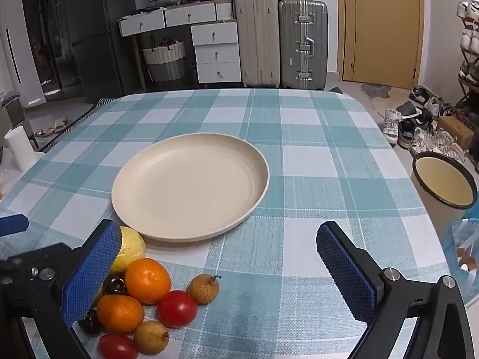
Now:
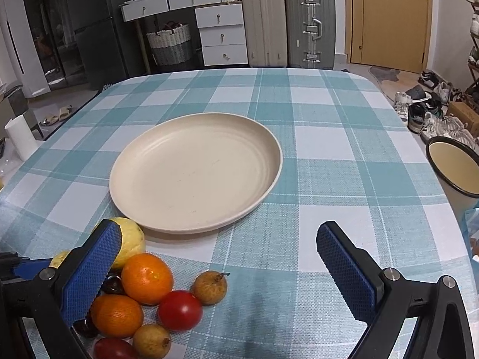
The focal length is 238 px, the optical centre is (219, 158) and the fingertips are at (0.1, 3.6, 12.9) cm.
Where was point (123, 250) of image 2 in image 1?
[125, 254]
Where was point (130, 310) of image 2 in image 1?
[132, 308]
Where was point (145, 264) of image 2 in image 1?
[147, 267]
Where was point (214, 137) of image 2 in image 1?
[208, 156]
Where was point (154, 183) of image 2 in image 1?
[152, 197]
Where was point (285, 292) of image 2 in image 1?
[271, 294]
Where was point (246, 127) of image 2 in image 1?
[237, 147]
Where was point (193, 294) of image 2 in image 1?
[189, 294]
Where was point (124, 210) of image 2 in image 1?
[126, 220]
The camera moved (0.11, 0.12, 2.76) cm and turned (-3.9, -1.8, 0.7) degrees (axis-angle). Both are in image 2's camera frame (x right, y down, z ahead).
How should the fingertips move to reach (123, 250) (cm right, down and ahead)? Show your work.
Same point in image 1: (125, 254)
Lens distortion: significant, but it mostly cancels in the depth
Corrected for the turn = (125, 254) rotated by (3.9, 1.8, -0.7) degrees = (137, 236)
Parallax in x = 137 - 123 = 14 px
Pixels from centre = 137 - 219 = -82 px
Depth = (focal length * move right - pixels from centre * move ahead) / parallax = (238 * 0.11 - (-82) * 2.76) / 14 = (26.18 - (-226.32)) / 14 = 252.5 / 14 = 18.0 cm
Right of the camera ~ -8.2 cm
Down from the camera ~ 7.8 cm
From the fingertips = (right, down, depth) - fingertips = (-8.2, 7.8, 18.0) - (0.1, 3.6, 12.9) = (-8.3, 4.2, 5.1) cm
Between the fingers? no
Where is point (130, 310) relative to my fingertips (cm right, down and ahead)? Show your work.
Same point in image 1: (132, 308)
Lens distortion: significant, but it mostly cancels in the depth
Corrected for the turn = (132, 308) rotated by (3.9, 1.8, -0.7) degrees = (145, 286)
Parallax in y = 286 - 310 = -24 px
Pixels from centre = 286 - 158 = 128 px
Depth = (focal length * move down - pixels from centre * move ahead) / parallax = (238 * 0.12 - 128 * 2.76) / (-24) = (28.56 - 353.28) / (-24) = -324.72 / (-24) = 13.5 cm
Right of the camera ~ -6.3 cm
Down from the camera ~ 10.8 cm
From the fingertips = (right, down, depth) - fingertips = (-6.3, 10.8, 13.5) - (0.1, 3.6, 12.9) = (-6.4, 7.2, 0.6) cm
Between the fingers? no
